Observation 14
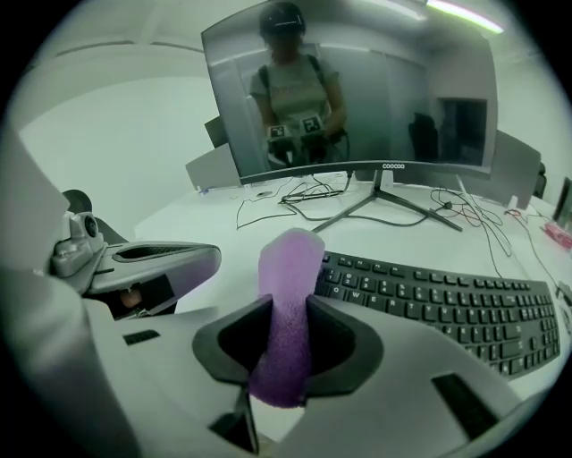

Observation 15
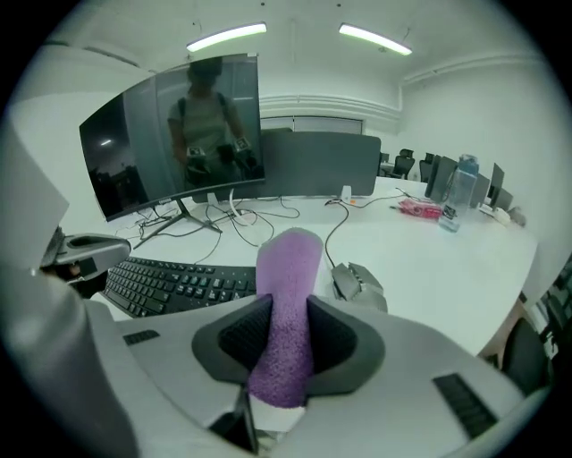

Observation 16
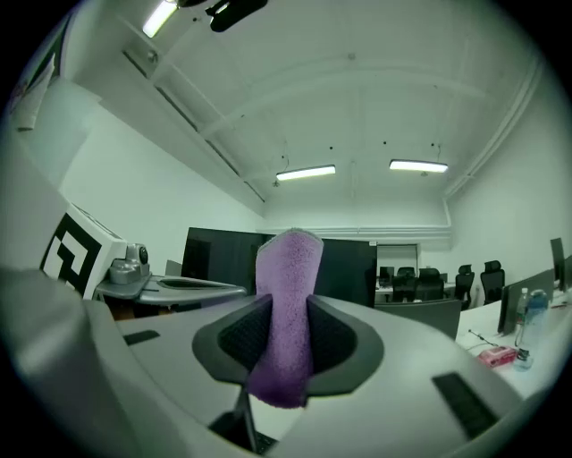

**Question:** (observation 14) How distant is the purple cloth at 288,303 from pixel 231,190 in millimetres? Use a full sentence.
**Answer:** As the crow flies, pixel 231,190 to the purple cloth at 288,303 is 774 mm.

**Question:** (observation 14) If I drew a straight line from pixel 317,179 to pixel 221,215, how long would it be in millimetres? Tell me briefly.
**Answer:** The distance of pixel 317,179 from pixel 221,215 is about 396 mm.

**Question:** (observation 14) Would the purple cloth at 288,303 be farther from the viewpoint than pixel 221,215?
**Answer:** No

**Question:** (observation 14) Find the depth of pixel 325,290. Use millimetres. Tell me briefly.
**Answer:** Pixel 325,290 lies at roughly 128 mm from the camera.

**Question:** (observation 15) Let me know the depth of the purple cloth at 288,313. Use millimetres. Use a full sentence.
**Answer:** Looking through the camera, the purple cloth at 288,313 is about 90 mm away.

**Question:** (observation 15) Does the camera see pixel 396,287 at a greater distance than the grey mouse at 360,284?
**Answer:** Yes

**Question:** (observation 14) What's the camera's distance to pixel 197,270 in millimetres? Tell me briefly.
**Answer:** The distance from the camera to pixel 197,270 is 89 mm.

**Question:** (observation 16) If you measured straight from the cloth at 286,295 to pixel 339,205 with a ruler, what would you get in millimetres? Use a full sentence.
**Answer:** Going straight from the cloth at 286,295 to pixel 339,205 covers 3574 mm.

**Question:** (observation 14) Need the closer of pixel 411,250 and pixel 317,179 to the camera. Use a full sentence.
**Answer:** From the camera's viewpoint, the closer of pixel 411,250 and pixel 317,179 is pixel 411,250.

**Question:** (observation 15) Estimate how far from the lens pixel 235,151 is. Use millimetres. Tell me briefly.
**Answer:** Pixel 235,151 is at a depth of 311 mm.

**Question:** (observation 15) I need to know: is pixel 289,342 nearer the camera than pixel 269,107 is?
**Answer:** Yes

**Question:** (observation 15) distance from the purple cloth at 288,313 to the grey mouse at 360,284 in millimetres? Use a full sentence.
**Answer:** Measured in 3D, the distance from the purple cloth at 288,313 to the grey mouse at 360,284 is 115 mm.

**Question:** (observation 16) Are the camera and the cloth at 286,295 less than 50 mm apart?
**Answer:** No

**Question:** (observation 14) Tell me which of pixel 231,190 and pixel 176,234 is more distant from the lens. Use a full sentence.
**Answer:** Of pixel 231,190 and pixel 176,234, the more distant from the viewpoint is pixel 231,190.

